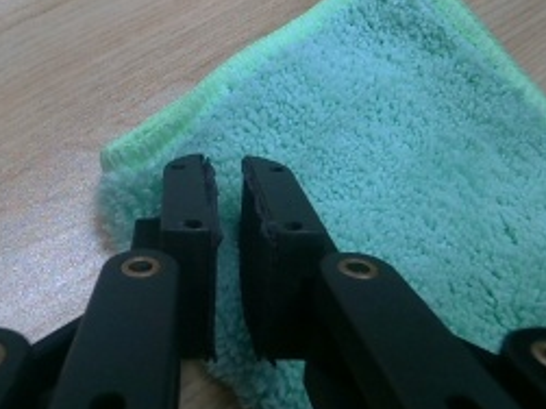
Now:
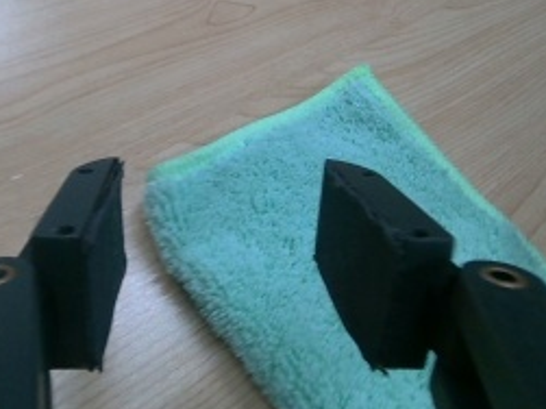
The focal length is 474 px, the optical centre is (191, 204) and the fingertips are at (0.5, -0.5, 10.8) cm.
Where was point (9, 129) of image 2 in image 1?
out of view
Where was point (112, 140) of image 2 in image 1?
[81, 82]
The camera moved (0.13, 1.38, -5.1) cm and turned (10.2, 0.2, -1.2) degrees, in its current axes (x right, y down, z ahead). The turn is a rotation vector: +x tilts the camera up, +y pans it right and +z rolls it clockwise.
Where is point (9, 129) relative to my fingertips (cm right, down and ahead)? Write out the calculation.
Match in image 1: out of view, so can't triangulate
Depth by eye ≈ 16.9 cm
Right of the camera = (x − centre x) × depth / focal length = (9 − 191) × 16.9 / 474 = -6.5 cm
Down from the camera = (y − centre y) × depth / focal length = (129 − 204) × 16.9 / 474 = -2.7 cm
Offset = (right, down, depth) − fingertips = (-6.5, -2.7, 16.9) − (0.5, -0.5, 10.8) = (-7.0, -2.2, 6.1) cm
Between the fingers? no
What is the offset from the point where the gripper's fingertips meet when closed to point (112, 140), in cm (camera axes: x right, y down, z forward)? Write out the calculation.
Match in image 1: (81, 82)
Lens distortion: small
Corrected for the turn = (81, 82) rotated by (-10.2, -0.2, 1.2) degrees = (84, 167)
Shift in x = 84 − 112 = -28 px
Pixels from centre = 84 − 191 = -107 px
Depth = (focal length × move right − pixels from centre × move ahead) / shift = (474 × 0.13 − (-107) × (-5.1)) / (-28) = (61.62 − 545.7) / (-28) = -484.08 / (-28) = 17.3 cm
Right of the camera = (x − centre x) × depth / focal length = (112 − 191) × 17.3 / 474 = -2.9 cm
Down from the camera = (y − centre y) × depth / focal length = (140 − 204) × 17.3 / 474 = -2.3 cm
Offset = (right, down, depth) − fingertips = (-2.9, -2.3, 17.3) − (0.5, -0.5, 10.8) = (-3.4, -1.8, 6.5) cm
Between the fingers? no
